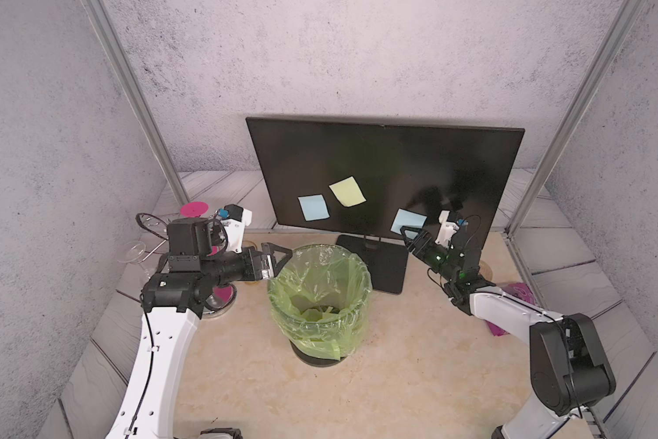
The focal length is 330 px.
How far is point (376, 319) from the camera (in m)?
0.997
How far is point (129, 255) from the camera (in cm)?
79.9
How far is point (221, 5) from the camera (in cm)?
74.9
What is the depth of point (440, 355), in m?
0.922
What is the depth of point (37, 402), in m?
0.603
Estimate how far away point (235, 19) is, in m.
0.770
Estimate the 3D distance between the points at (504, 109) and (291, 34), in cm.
60.6
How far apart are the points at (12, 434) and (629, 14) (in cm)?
147.4
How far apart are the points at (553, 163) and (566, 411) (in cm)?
81.6
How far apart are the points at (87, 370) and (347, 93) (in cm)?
90.9
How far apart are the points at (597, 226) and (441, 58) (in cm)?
59.6
